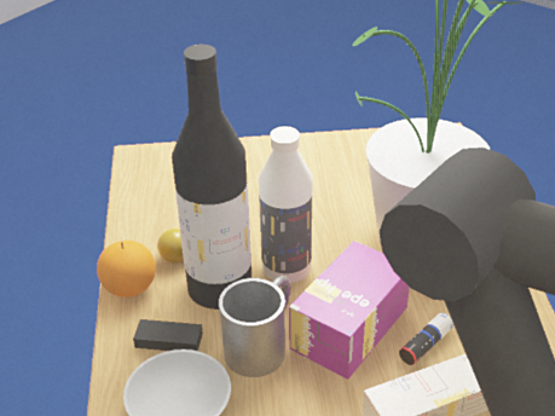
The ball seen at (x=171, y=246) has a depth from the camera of 956 mm.
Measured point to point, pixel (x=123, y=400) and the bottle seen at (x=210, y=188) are 224 mm apart.
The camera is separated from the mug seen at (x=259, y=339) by 809 mm.
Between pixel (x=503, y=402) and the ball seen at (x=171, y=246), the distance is 505 mm.
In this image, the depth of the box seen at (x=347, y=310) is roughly 827 mm.
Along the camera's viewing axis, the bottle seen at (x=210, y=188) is 815 mm out.
